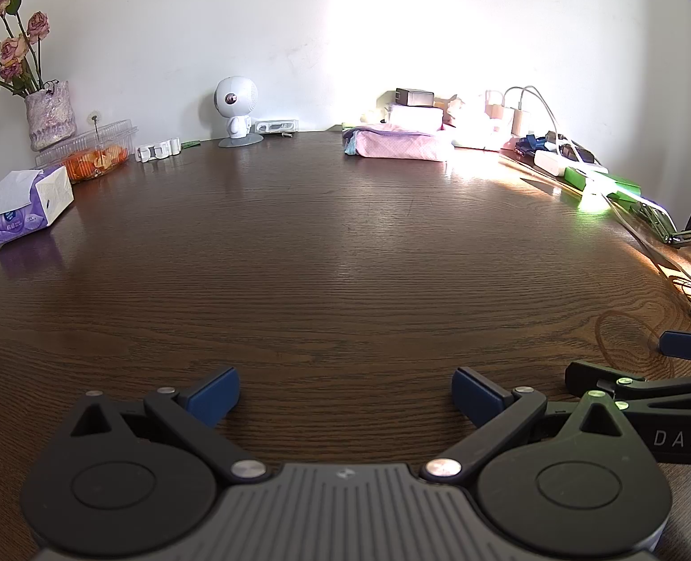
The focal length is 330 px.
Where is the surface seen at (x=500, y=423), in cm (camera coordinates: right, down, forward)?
(3.9, 3.6, 7.2)

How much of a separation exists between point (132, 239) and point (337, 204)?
8.00 inches

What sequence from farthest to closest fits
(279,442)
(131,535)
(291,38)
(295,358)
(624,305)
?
(291,38) > (624,305) > (295,358) > (279,442) > (131,535)

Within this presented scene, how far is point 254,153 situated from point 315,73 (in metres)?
0.225

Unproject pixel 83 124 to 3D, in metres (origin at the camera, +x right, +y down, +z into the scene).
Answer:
(-0.634, -0.383, 0.554)

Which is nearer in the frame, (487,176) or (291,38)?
(487,176)

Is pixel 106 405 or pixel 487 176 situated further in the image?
pixel 487 176

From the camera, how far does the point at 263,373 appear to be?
15.7 centimetres

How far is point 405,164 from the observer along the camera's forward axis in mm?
430

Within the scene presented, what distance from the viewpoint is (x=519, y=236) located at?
273mm

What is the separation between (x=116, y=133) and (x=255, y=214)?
1.694 feet

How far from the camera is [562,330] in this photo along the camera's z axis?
0.582 ft

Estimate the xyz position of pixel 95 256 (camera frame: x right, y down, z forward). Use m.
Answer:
(-0.235, -0.024, 0.250)

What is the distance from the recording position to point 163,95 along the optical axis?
553 millimetres

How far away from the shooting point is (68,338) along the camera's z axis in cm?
16.7

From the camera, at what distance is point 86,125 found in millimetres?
557

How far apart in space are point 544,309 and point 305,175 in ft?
0.995

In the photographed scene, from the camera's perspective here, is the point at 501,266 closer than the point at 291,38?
Yes

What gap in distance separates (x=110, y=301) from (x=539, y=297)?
0.305 metres

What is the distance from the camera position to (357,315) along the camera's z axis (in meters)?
0.191

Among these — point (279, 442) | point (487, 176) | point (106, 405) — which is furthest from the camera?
point (487, 176)

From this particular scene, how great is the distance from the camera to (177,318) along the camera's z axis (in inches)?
7.37

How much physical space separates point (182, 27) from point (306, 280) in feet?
2.125
